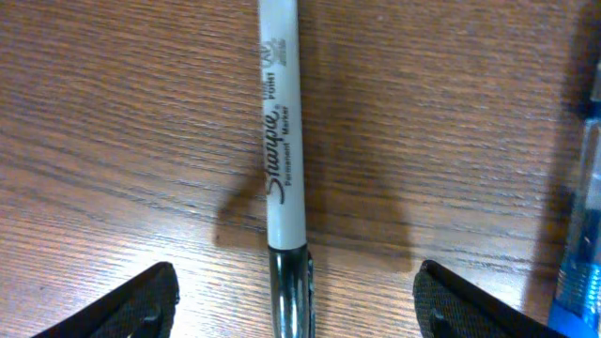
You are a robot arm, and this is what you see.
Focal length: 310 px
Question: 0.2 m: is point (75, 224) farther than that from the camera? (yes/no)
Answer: no

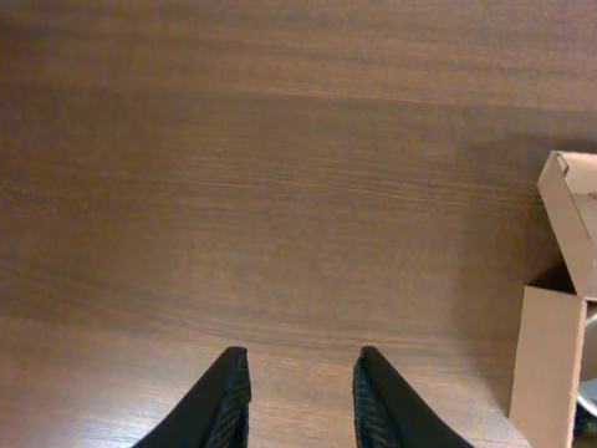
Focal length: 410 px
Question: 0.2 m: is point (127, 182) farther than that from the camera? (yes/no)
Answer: yes

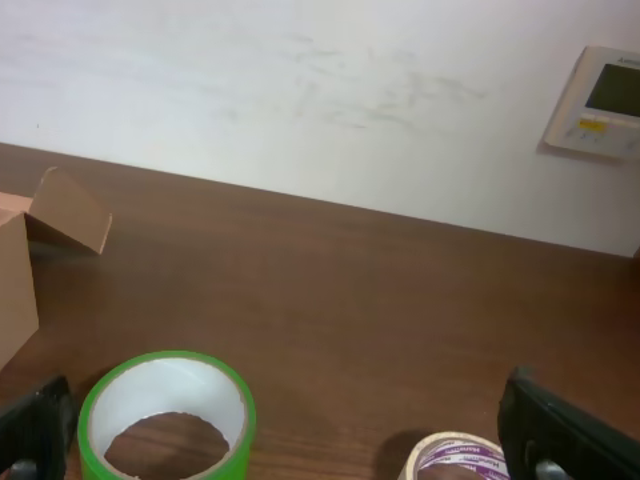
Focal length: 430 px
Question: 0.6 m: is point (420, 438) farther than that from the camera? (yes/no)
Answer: no

